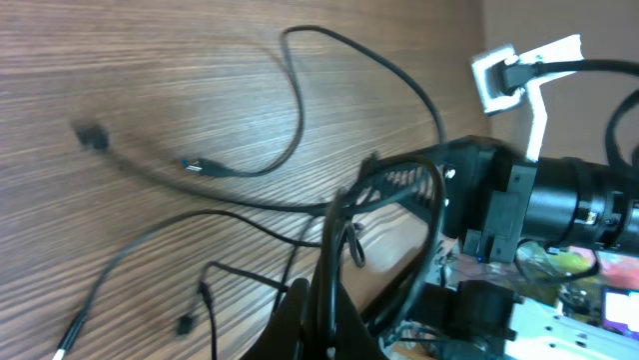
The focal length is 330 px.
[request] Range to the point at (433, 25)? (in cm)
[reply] 58.9 cm
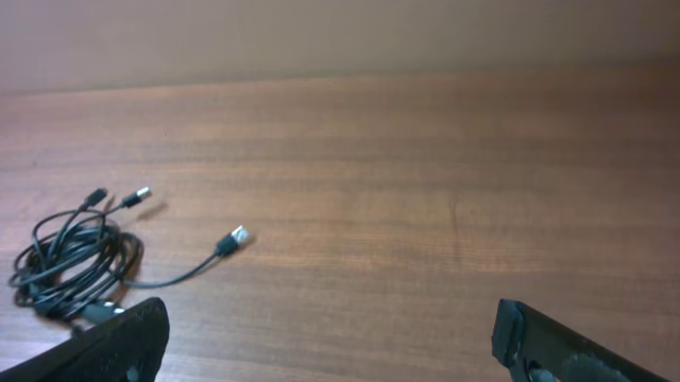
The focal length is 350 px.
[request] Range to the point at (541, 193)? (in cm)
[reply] 33.8 cm
